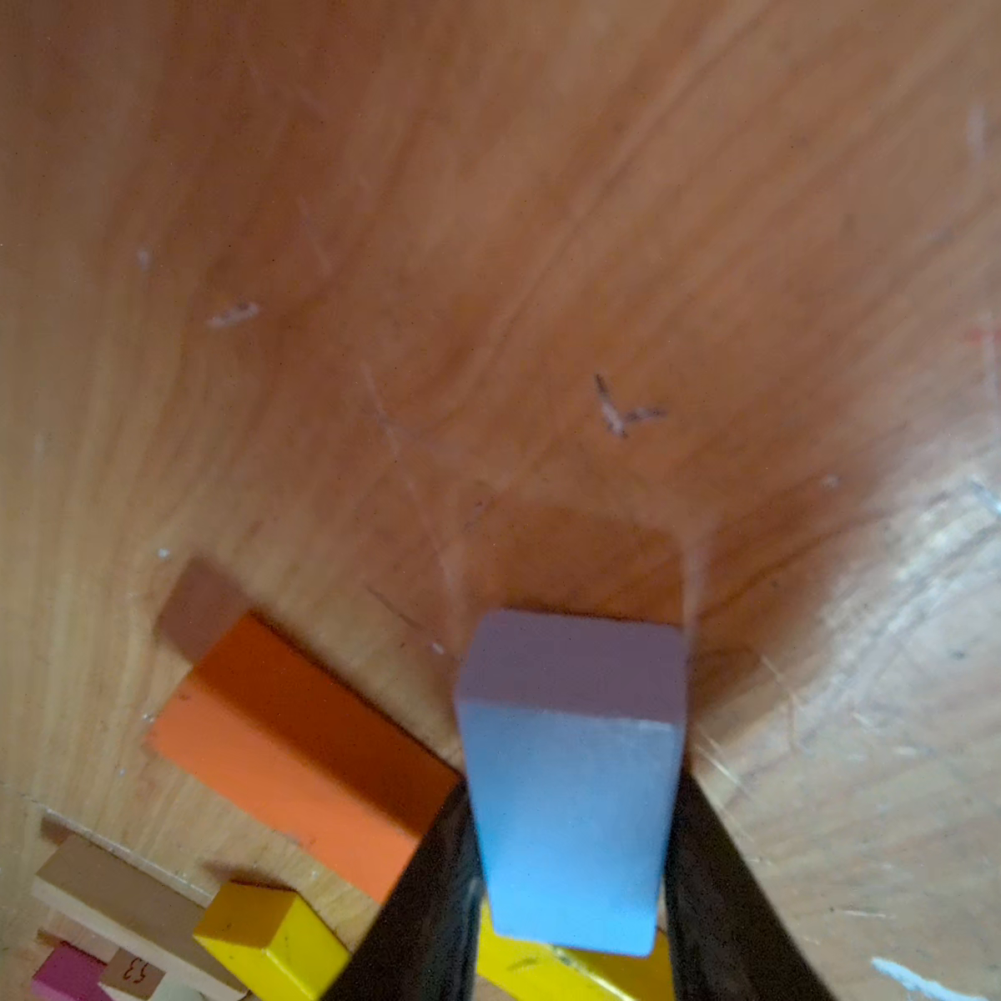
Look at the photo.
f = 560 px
Prompt: How much is the width of the light blue block at column 574, row 690? (Unit: centimetres) A rough figure will do.
Response: 3 centimeters wide.

Prompt: Guess how far the yellow block at column 263, row 929 is from the lens. (Unit: centimetres) A rough figure will do.
Response: Approximately 16 centimeters.

Prompt: Of the light blue block at column 574, row 690 and the orange block at column 263, row 724, which sits deeper in the scene?
Response: The orange block is further.

